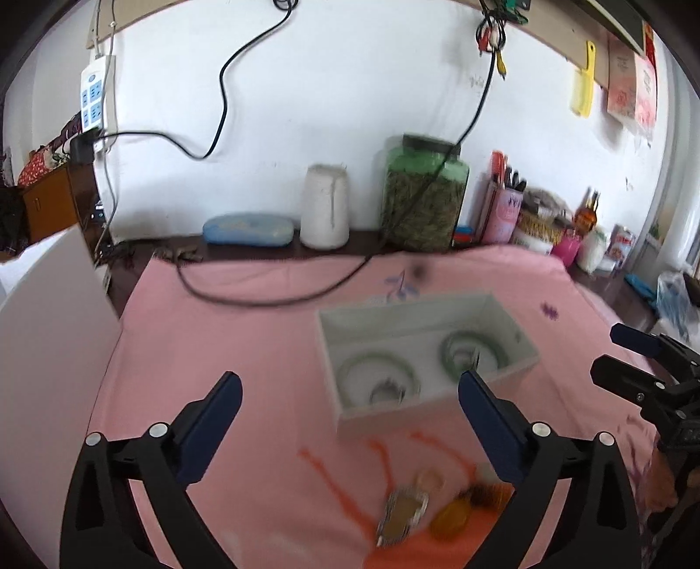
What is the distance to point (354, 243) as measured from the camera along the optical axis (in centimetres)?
41.0

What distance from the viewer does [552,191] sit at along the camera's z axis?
1.372 feet

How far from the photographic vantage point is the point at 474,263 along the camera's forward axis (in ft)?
1.262

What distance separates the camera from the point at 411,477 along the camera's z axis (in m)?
0.157

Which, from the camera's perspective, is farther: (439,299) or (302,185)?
(302,185)

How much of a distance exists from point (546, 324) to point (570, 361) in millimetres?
65

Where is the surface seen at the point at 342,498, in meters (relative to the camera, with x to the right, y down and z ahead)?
(-0.006, 0.133, 0.143)

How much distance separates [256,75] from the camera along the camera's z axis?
269 mm

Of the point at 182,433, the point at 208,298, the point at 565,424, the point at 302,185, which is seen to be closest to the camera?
the point at 182,433

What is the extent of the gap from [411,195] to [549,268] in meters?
0.284

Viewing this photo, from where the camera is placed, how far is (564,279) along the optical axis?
363mm

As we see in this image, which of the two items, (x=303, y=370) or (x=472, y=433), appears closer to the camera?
(x=472, y=433)

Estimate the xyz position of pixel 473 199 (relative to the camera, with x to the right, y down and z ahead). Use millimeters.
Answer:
(223, -179, 431)

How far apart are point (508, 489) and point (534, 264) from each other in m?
0.375

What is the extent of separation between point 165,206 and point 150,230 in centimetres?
6.6

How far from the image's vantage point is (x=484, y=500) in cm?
13.0

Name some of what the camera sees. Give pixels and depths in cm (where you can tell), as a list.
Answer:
- black cable (271,303)
- silver bracelet (402,517)
- white open box (437,394): 16.3 cm
- green jar (424,197): 34.0 cm
- white board (48,307)

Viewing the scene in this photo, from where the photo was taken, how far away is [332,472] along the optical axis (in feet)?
0.517
